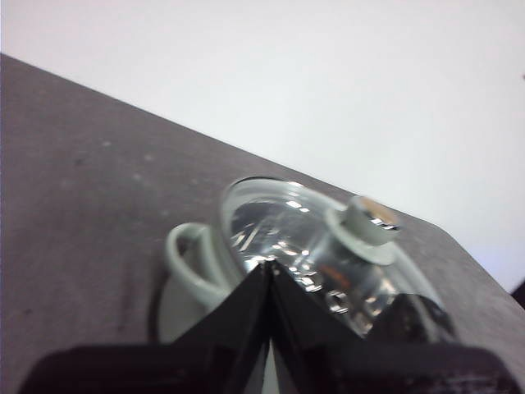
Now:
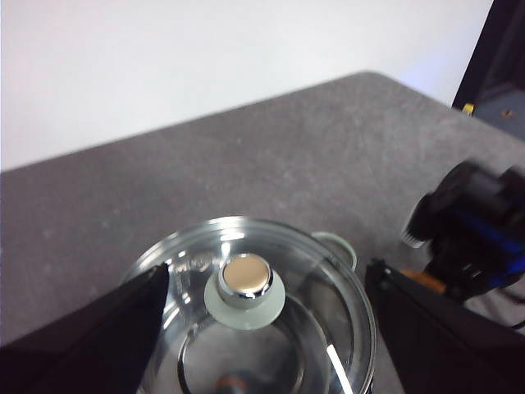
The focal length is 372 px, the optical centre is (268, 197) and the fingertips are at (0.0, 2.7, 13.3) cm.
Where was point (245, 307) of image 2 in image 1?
[364, 235]
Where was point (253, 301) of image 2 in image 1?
[376, 230]
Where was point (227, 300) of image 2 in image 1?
[350, 222]
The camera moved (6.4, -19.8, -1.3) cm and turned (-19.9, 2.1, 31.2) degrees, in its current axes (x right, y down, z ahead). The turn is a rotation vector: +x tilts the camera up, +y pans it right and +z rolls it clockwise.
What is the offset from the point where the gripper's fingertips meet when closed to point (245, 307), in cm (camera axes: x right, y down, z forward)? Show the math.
Same point in image 1: (364, 235)
Lens distortion: small
With the camera's turn undone = (364, 235) rotated by (19.9, -2.1, -31.2) degrees = (325, 56)
Parallax in y = 56 - 307 = -251 px
Pixels from centre = 56 - 197 = -141 px
Depth = (focal length * move down - pixels from centre * move ahead) / parallax = (372 * (-19.8) - (-141) * (-1.3)) / (-251) = (-7365.6 - 183.3) / (-251) = -7548.9 / (-251) = 30.1 cm
Right of the camera = (x - centre x) * depth / focal length = (245 - 268) * 30.1 / 372 = -1.9 cm
Down from the camera = (y - centre y) * depth / focal length = (307 - 197) * 30.1 / 372 = 8.9 cm
Offset = (right, down, depth) - fingertips = (-1.9, 8.9, 30.1) - (0.0, 2.7, 13.3) = (-1.9, 6.2, 16.8) cm
Between the fingers? no
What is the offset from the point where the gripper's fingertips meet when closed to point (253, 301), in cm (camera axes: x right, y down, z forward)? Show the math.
Same point in image 1: (376, 230)
Lens distortion: small
With the camera's turn undone = (376, 230) rotated by (19.9, -2.1, -31.2) degrees = (333, 44)
Parallax in y = 44 - 301 = -257 px
Pixels from centre = 44 - 197 = -153 px
Depth = (focal length * move down - pixels from centre * move ahead) / parallax = (372 * (-19.8) - (-153) * (-1.3)) / (-257) = (-7365.6 - 198.9) / (-257) = -7564.5 / (-257) = 29.4 cm
Right of the camera = (x - centre x) * depth / focal length = (253 - 268) * 29.4 / 372 = -1.2 cm
Down from the camera = (y - centre y) * depth / focal length = (301 - 197) * 29.4 / 372 = 8.2 cm
Offset = (right, down, depth) - fingertips = (-1.2, 8.2, 29.4) - (0.0, 2.7, 13.3) = (-1.2, 5.5, 16.1) cm
Between the fingers? no
